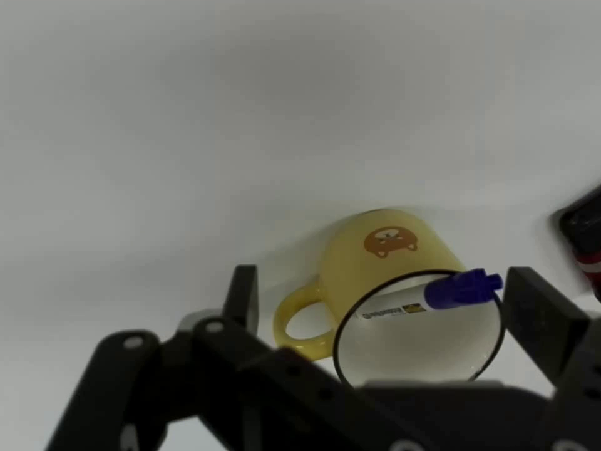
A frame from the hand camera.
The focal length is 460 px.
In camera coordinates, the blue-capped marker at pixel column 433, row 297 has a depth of 233 mm.
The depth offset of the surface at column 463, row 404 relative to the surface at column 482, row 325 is -171 mm.
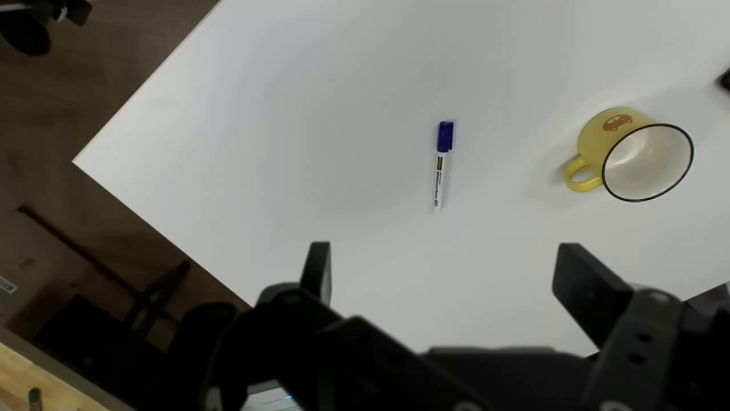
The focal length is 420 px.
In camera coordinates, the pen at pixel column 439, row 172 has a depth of 571 mm.
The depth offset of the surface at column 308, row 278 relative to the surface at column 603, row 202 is -465 mm.
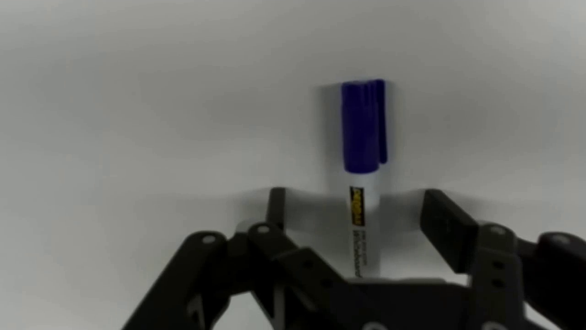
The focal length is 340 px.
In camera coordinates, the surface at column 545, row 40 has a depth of 137 mm.
